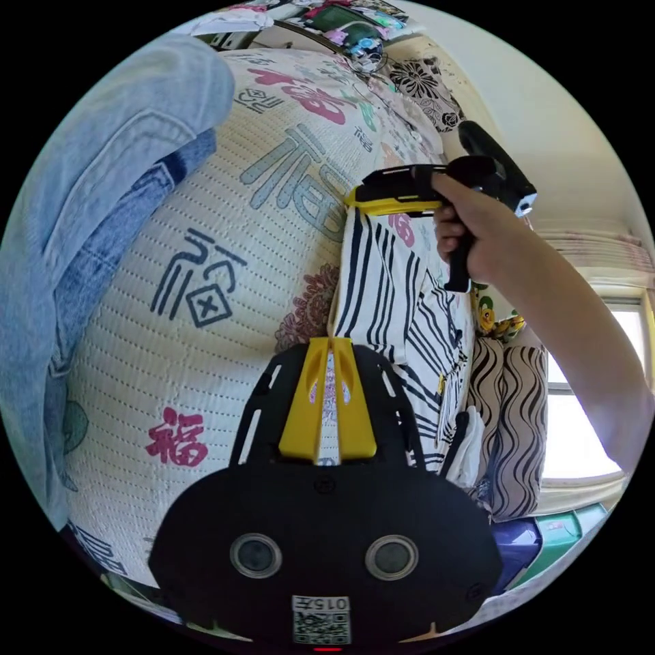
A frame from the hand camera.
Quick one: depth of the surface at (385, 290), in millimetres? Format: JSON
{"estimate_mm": 233}

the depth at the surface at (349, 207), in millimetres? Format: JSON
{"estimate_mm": 188}

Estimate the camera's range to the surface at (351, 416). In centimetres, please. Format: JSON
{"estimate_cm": 7.3}

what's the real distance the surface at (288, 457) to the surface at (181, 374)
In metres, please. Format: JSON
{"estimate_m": 0.083}

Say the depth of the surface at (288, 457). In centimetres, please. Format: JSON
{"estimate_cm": 6.0}

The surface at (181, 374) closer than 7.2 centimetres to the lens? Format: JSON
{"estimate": false}

